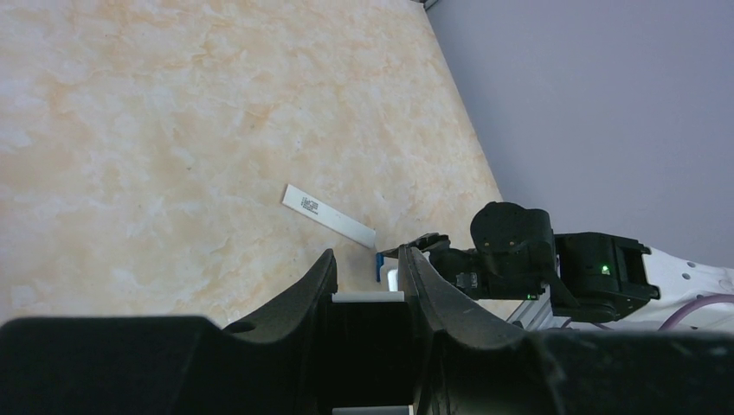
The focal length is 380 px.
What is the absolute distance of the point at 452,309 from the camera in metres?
0.09

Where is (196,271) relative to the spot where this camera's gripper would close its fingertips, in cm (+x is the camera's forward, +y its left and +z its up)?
(22.2, 17.6, -4.5)

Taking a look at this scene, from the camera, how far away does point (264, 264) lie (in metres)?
0.42

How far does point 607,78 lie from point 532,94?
0.467 ft

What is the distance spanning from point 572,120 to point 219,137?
69.6 cm

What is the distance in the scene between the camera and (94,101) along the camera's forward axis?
1.157 ft

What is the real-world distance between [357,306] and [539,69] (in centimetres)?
84.9

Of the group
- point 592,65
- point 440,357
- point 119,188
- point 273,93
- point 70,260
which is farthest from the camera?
point 592,65

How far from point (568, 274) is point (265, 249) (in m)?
0.32

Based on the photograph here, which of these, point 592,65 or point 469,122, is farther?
point 469,122

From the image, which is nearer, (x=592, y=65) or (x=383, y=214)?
(x=383, y=214)

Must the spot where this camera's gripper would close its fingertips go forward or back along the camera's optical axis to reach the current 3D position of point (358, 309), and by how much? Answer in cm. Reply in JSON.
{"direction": "back", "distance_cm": 5.2}

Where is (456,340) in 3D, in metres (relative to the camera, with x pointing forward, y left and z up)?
(0.061, -0.014, -0.022)

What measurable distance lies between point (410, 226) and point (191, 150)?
1.126ft

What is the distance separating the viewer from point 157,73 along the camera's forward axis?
1.320 feet

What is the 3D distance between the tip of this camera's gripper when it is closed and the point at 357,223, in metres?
0.39

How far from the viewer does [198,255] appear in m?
0.38

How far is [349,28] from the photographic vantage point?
2.151 ft

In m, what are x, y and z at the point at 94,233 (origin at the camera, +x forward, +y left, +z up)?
(0.323, 0.243, -0.023)

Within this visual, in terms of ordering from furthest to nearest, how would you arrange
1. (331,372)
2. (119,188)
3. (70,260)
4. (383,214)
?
(383,214), (119,188), (70,260), (331,372)

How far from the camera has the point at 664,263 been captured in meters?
0.36

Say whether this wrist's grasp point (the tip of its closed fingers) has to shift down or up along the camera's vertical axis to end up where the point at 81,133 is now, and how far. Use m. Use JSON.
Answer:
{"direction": "up", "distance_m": 0.087}

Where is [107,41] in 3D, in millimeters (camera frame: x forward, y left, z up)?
(376, 270, 169)

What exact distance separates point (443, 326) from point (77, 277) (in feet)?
1.15

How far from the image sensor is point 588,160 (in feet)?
2.55

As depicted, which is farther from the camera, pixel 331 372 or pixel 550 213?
pixel 550 213

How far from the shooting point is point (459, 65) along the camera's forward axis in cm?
91.0
